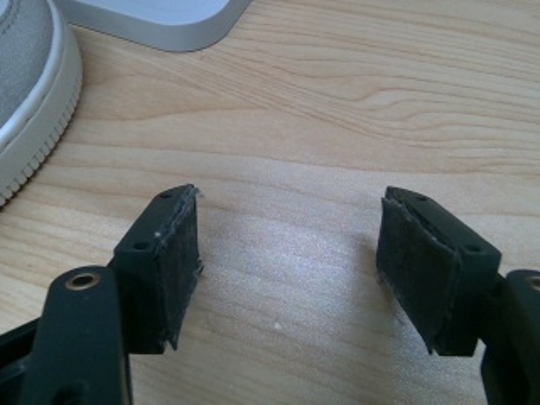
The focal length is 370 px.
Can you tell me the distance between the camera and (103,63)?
145 millimetres

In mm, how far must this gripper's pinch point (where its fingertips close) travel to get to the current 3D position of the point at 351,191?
24

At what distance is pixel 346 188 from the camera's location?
0.395 feet

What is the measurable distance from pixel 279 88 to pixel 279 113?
0.043ft

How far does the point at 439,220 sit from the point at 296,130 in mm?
68

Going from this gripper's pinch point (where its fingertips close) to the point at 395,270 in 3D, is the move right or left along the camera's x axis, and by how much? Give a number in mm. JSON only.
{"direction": "right", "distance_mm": 24}

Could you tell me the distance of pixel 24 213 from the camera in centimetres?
11.2

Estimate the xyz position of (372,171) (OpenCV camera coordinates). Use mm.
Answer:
(34, -10, 124)

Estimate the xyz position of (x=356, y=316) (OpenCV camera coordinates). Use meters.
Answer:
(0.024, 0.031, 0.100)

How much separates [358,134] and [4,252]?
12.0 centimetres

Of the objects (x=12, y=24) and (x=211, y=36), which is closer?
(x=12, y=24)

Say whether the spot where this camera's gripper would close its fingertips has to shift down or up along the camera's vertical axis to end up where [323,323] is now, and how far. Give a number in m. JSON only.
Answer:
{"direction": "down", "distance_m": 0.026}

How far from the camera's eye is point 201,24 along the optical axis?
0.143 meters

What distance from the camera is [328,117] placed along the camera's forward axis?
0.443ft

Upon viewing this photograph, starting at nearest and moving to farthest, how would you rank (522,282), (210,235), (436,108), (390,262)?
1. (522,282)
2. (390,262)
3. (210,235)
4. (436,108)

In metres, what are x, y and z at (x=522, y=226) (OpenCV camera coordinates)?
(0.078, 0.008, 0.116)

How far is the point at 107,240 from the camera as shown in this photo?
4.27 inches

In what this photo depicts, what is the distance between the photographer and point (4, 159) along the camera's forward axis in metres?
0.105

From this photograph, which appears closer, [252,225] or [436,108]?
[252,225]

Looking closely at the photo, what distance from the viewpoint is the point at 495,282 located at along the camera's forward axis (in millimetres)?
65

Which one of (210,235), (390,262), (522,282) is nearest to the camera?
(522,282)

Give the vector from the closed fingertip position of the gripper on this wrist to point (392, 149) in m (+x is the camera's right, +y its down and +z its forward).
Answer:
(0.037, -0.025, 0.016)

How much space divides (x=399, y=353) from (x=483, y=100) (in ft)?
0.337

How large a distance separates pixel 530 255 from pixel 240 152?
0.095m

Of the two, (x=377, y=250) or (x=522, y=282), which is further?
(x=377, y=250)

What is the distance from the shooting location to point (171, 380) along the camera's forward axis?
0.299 ft

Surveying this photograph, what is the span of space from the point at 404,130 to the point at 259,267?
0.240 ft
